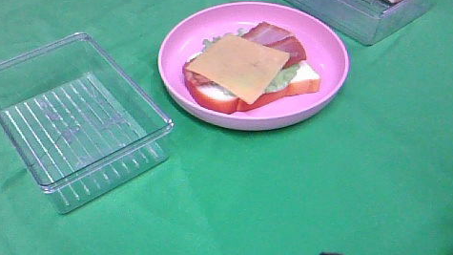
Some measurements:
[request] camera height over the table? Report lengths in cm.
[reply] approximately 35.6 cm
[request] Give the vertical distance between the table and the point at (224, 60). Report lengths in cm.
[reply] approximately 3.3 cm
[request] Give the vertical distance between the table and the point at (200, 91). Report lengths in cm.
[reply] approximately 2.3 cm
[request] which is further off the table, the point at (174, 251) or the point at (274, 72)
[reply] the point at (274, 72)
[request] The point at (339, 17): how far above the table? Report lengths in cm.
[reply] approximately 1.6 cm
